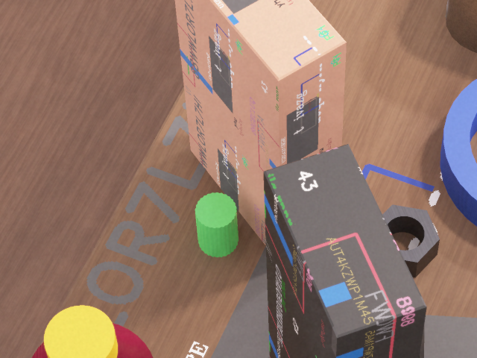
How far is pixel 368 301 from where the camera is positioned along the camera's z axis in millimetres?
623

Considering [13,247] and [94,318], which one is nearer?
[94,318]

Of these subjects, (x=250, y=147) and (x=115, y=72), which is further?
(x=115, y=72)

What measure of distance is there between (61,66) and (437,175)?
99.4 centimetres

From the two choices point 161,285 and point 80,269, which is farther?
point 80,269

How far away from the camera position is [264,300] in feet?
2.714

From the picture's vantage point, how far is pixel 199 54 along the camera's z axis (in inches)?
30.46

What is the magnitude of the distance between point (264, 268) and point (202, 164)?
74 mm

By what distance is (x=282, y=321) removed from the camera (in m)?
0.733

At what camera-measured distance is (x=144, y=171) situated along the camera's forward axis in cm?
87.2

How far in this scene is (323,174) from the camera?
655mm

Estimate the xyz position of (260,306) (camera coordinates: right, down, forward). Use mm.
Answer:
(12, 67, 826)

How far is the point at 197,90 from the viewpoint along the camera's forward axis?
80.8 centimetres

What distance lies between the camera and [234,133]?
0.790m

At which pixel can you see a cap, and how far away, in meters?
(217, 224), 0.816 meters

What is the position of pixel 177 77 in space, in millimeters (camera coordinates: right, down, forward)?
(-69, -115, 1786)

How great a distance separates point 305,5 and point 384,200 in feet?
0.578

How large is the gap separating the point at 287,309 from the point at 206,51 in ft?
0.449
